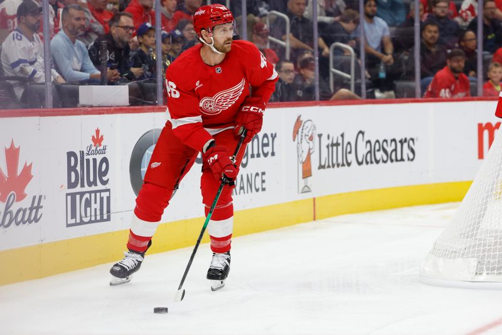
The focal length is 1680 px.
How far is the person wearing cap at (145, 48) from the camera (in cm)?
1043.7
